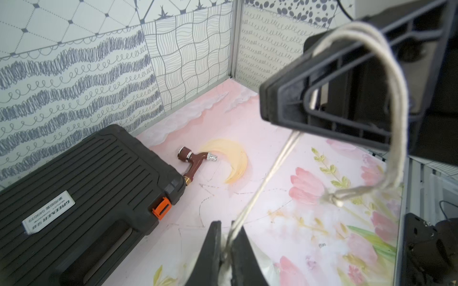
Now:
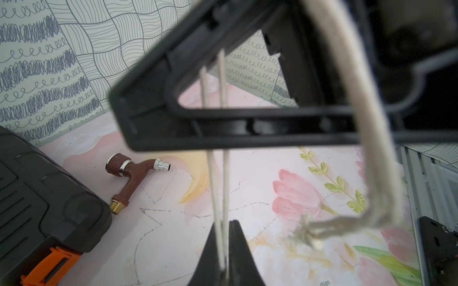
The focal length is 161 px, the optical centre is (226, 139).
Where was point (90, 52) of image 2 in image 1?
[163, 73]
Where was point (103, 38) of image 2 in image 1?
[172, 63]
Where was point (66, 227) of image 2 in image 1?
[170, 187]
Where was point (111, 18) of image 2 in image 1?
[178, 49]
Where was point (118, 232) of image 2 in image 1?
[188, 197]
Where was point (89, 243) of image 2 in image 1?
[176, 199]
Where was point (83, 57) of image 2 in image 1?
[159, 77]
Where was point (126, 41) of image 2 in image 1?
[185, 63]
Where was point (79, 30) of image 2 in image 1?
[160, 60]
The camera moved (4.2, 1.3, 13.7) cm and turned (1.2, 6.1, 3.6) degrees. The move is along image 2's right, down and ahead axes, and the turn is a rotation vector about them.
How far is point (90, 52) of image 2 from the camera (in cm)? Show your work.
Match in image 1: (163, 73)
Lens distortion: small, but non-square pixels can throw off triangulation
Depth ≈ 37.3 cm
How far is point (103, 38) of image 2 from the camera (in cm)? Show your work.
Match in image 1: (172, 63)
Lens distortion: small, but non-square pixels can throw off triangulation
Depth ≈ 38.4 cm
